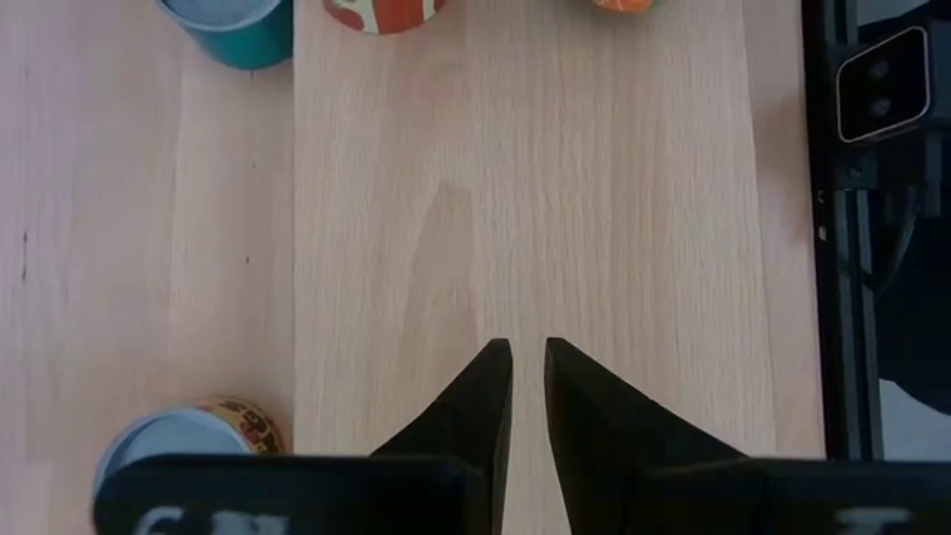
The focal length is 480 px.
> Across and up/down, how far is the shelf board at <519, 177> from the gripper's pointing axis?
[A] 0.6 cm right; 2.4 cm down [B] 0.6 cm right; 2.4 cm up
B
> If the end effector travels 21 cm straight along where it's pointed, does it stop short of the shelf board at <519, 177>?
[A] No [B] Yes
A
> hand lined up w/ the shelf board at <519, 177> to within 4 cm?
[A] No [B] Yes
B
